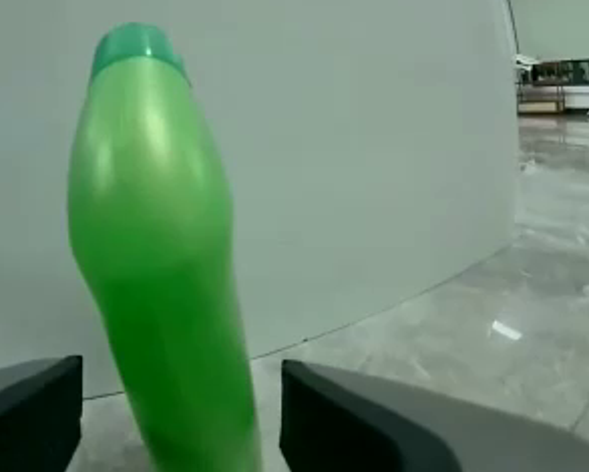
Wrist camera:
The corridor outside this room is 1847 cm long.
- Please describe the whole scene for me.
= A smooth green bottle rises in the foreground, leaning slightly, with a dark gripper finger on either side of it. Behind it is a plain pale grey surface that meets a glossy, marbled grey floor. Off to the right the space opens up, and some blurry shelving or furniture can be seen in the distance.
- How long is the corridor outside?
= 1847 cm
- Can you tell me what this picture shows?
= A green bottle with a teal cap stands close to the camera between two dark gripper fingers, with a plain pale wall and a shiny grey floor behind it.
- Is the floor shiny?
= Yes, the floor is glossy and reflects light.
- Distance of the point at pixel (334, 65) from the lens in cm? Leave out the unit.
= 22.9
- How far is it from the point at pixel (334, 65) over to the bottle at pixel (163, 306) in cm? Leave out the unit.
= 23.4
- Which has the larger distance to the camera, the bottle at pixel (163, 306) or point (19, 209)?
= point (19, 209)
